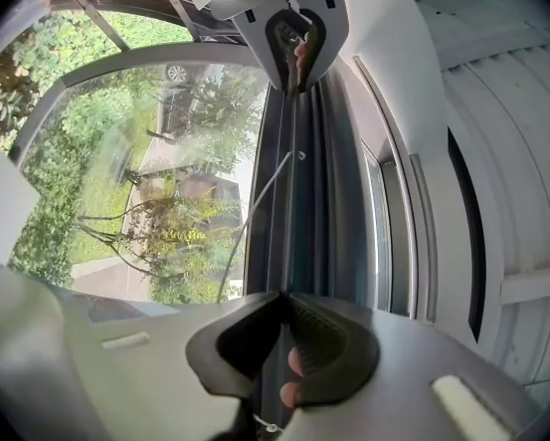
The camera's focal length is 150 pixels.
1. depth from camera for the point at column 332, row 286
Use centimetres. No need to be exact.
11 cm
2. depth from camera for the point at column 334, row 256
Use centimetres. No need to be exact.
12 cm
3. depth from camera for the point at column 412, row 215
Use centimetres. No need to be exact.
15 cm
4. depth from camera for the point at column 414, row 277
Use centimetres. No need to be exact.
13 cm
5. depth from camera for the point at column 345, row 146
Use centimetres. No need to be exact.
13 cm
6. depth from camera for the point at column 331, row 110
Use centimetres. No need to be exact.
14 cm
